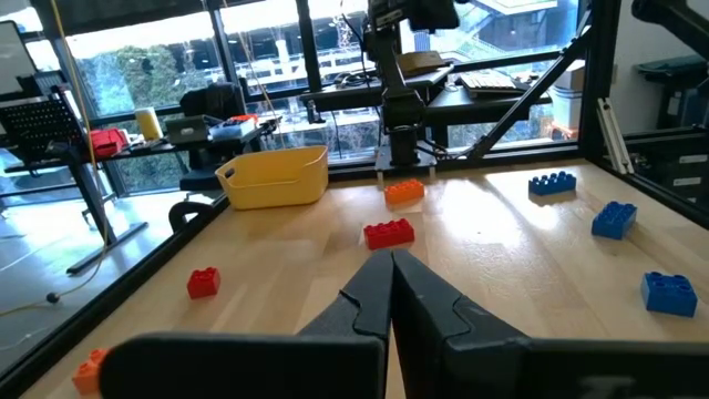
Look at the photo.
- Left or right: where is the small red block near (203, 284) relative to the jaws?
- Should be left.
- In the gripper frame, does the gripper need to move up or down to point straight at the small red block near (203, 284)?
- It's down.
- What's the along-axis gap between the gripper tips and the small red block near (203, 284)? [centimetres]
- Around 28.2 centimetres forward.
